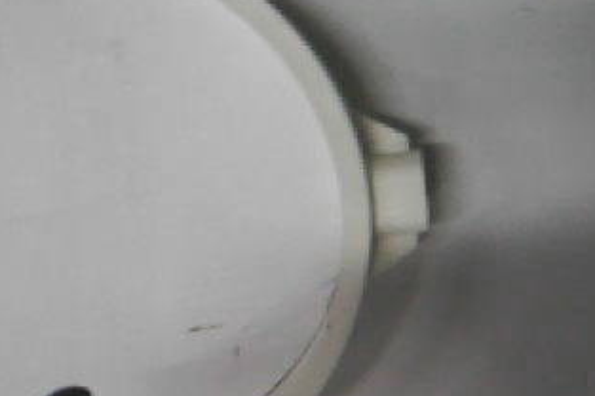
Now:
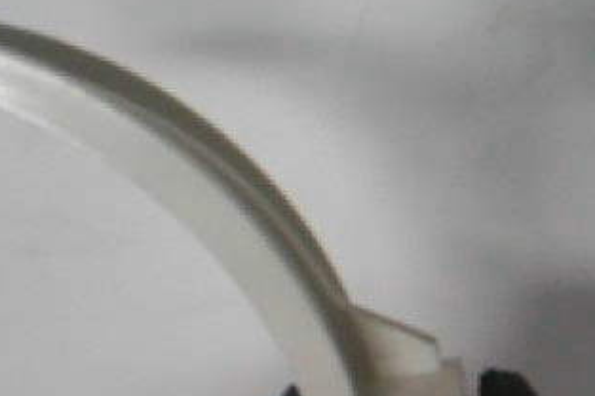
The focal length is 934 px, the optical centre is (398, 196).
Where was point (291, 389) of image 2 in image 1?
on the gripper
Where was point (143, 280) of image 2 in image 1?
out of view
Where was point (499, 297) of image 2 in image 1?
out of view
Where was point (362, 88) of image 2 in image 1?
out of view
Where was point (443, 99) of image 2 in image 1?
out of view
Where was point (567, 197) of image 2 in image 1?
out of view
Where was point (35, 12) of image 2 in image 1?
out of view
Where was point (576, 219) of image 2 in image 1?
out of view
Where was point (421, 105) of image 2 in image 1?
out of view
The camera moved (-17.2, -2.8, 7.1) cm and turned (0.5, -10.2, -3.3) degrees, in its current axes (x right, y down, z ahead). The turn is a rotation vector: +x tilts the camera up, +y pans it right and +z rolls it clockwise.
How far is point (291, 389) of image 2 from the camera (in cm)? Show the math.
Match in image 1: it moves with the camera, so can't triangulate
Depth ≈ 10.8 cm
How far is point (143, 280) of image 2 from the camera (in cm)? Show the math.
Match in image 1: out of view, so can't triangulate
Depth ≈ 18.2 cm
